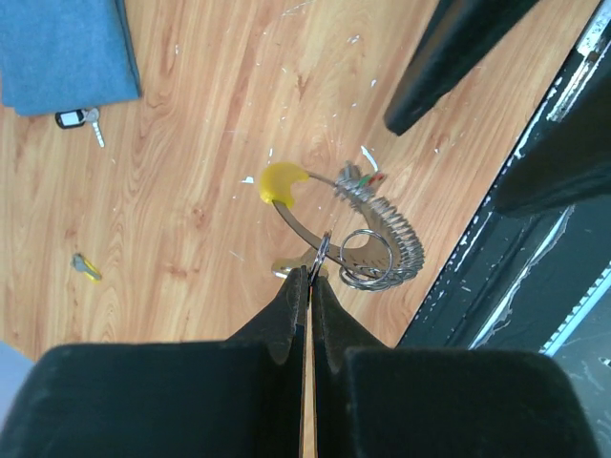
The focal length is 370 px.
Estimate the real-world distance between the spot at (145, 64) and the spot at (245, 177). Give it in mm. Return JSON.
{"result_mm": 173}
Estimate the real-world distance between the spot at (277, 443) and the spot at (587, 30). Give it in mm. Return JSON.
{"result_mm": 373}
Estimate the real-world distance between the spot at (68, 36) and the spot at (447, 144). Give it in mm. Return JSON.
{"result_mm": 436}
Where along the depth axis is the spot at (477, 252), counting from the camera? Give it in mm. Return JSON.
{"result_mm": 360}
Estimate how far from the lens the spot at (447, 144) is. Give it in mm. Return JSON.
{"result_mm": 342}
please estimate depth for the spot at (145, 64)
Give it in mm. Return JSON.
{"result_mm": 418}
